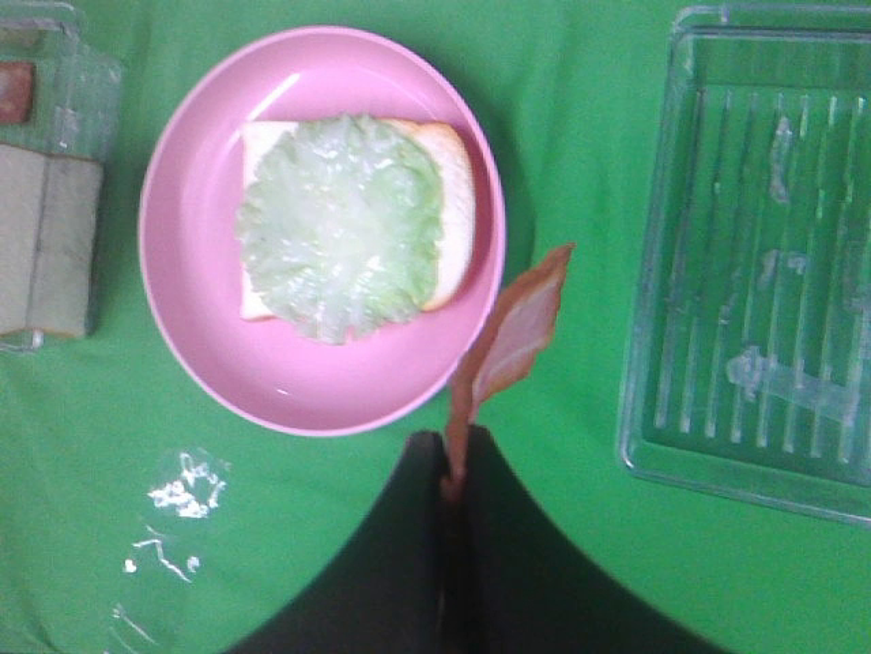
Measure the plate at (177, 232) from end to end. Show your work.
Physical size ≈ 20.7 cm
Opposite edges: (323, 27), (323, 435)
Size in pixels = 435 − 27 = 408 px
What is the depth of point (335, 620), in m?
0.066
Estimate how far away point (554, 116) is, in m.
0.344
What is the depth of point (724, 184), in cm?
32.0
